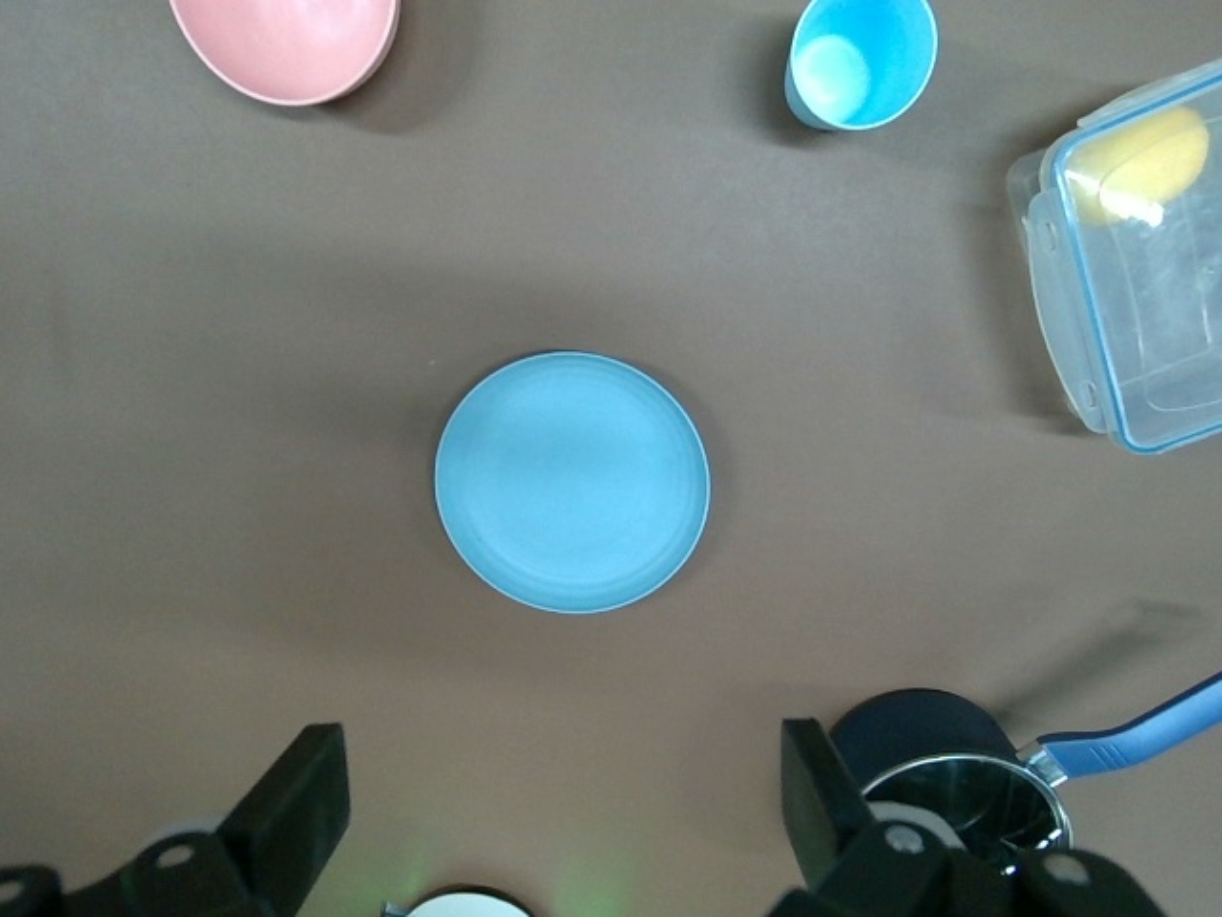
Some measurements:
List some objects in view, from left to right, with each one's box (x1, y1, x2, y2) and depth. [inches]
pink bowl: [170, 0, 399, 105]; 18.2 in
blue plate: [435, 352, 710, 613]; 21.7 in
blue cup: [785, 0, 938, 130]; 18.0 in
saucepan with blue handle: [831, 672, 1222, 871]; 20.2 in
clear plastic container: [1008, 61, 1222, 453]; 16.6 in
yellow lemon: [1065, 107, 1211, 225]; 16.3 in

